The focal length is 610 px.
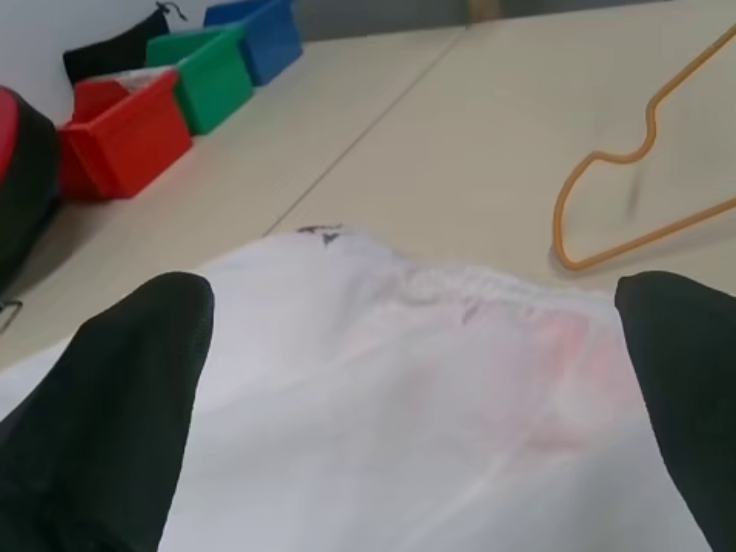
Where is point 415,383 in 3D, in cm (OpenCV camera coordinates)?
(2.0, 4.5, 25.5)

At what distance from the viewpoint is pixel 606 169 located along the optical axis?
14.50 inches

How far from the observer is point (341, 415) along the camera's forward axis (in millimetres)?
253

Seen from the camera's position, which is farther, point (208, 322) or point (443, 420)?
point (443, 420)

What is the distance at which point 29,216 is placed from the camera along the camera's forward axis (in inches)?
16.85

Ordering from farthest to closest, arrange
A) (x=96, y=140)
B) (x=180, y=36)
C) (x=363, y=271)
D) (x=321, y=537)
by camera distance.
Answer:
1. (x=180, y=36)
2. (x=96, y=140)
3. (x=363, y=271)
4. (x=321, y=537)

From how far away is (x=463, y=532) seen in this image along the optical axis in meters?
0.202

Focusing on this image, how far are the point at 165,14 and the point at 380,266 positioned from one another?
0.618m

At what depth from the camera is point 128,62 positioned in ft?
2.365

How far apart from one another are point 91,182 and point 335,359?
1.254ft

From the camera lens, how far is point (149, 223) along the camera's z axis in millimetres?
495

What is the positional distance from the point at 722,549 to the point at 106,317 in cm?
8.3

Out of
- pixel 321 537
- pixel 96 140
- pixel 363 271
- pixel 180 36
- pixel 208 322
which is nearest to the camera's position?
pixel 208 322

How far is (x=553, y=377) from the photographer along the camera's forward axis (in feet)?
0.788

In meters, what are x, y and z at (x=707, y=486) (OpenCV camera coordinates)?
(0.043, 0.027, 0.078)

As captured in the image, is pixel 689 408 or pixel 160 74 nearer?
pixel 689 408

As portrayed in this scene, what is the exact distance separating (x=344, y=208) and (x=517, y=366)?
0.210 m

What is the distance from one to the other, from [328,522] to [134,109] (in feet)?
1.431

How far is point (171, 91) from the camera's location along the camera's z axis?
57.2 centimetres

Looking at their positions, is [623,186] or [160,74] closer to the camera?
[623,186]

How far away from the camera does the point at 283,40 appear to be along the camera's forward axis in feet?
2.404

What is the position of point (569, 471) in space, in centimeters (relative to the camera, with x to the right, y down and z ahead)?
(6.8, 6.6, 20.8)

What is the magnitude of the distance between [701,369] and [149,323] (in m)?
0.071
